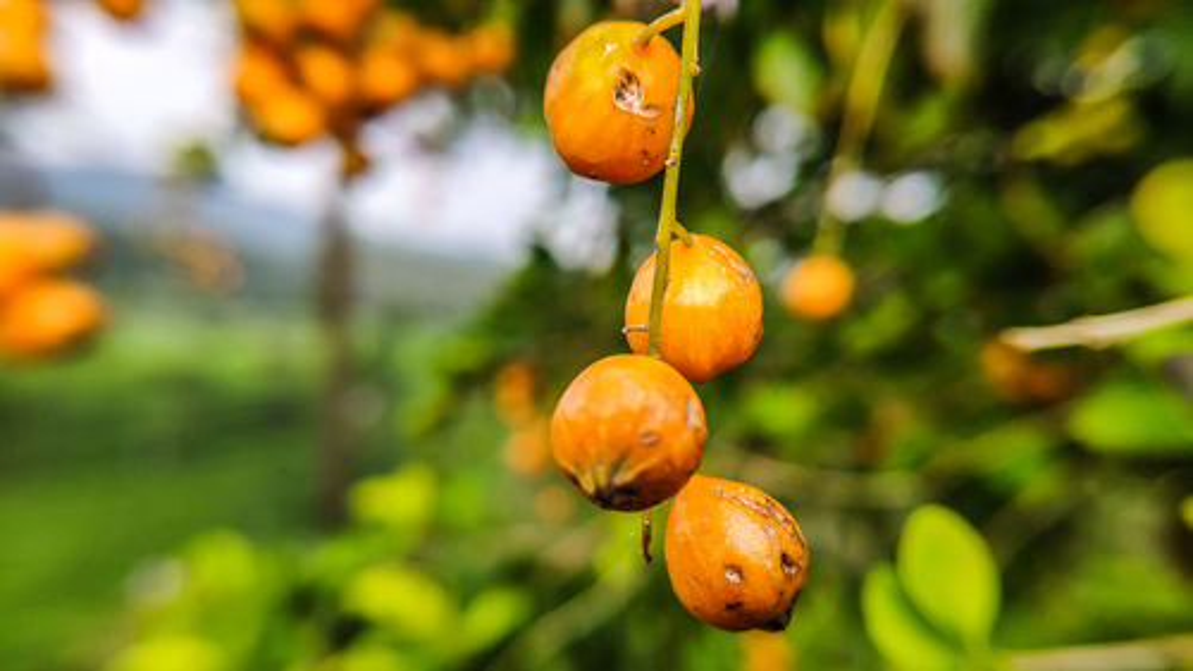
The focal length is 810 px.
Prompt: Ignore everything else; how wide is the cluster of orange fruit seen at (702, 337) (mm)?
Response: 15 mm

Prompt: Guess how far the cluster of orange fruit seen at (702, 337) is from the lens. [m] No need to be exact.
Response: 0.06 m

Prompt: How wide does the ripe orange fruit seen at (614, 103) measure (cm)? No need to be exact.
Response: 1 cm

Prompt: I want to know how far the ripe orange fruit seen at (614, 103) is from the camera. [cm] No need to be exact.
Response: 6 cm

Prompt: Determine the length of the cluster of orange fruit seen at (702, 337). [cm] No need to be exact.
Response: 4 cm

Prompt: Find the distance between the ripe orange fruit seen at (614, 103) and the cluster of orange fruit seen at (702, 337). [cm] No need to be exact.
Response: 2 cm

